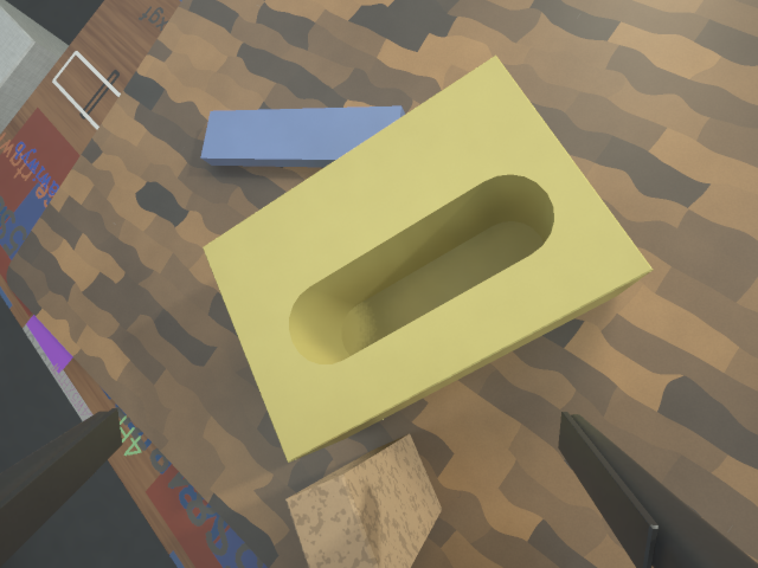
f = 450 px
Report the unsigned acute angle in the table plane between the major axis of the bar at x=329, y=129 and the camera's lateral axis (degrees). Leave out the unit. 9
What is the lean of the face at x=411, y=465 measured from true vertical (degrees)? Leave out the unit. 0
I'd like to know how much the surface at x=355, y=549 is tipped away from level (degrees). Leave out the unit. 0
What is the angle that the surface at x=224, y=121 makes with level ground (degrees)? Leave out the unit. 0
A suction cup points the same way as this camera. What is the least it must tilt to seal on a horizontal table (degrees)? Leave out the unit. 20
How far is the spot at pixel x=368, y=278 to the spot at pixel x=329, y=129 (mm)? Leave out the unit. 93
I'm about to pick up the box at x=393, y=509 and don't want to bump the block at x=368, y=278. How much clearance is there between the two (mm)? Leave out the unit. 10
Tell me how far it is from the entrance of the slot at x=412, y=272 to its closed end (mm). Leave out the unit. 56
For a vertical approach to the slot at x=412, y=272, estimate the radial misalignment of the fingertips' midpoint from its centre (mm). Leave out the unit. 48
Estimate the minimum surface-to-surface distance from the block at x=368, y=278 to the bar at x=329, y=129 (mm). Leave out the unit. 12
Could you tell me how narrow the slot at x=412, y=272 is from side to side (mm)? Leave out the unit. 32
